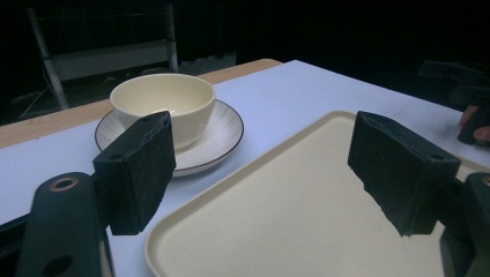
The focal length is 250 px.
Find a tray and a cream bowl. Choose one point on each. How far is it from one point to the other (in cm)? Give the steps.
Tray: at (288, 221), depth ≈ 24.4 cm
Cream bowl: at (179, 94), depth ≈ 35.3 cm
Offset in the image plane ≈ 19.6 cm
Depth offset = 35.3 - 24.4 = 10.9 cm
Distance = sqrt(offset in the image plane^2 + depth offset^2) = sqrt(19.6^2 + 10.9^2) = 22.4 cm
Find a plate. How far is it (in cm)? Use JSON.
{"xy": [212, 148], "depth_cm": 32.4}
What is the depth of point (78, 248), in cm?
5.0
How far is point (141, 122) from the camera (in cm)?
9.7
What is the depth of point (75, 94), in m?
1.878
